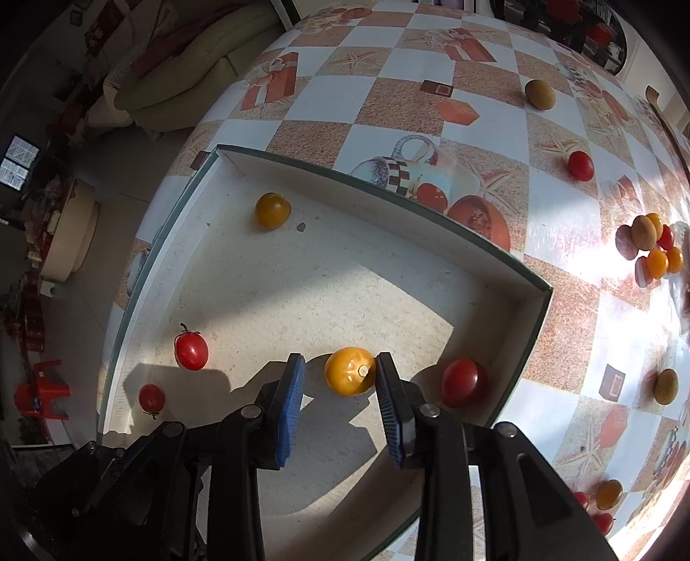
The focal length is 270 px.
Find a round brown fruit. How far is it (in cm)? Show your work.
Pixel: (271, 211)
Opposite edges: (258, 223), (284, 197)
Size in the image = √((284 - 258)² + (223 - 197)²) = 37 px
Physical size ≈ 2.1 cm
Depth = focal length · physical size / size in the image = 270 · 2.1 / 37 = 15.3 cm
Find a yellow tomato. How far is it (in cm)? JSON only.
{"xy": [350, 367], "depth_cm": 10.9}
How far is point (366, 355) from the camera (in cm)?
11.3
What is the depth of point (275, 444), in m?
0.068
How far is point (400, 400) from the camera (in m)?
0.079
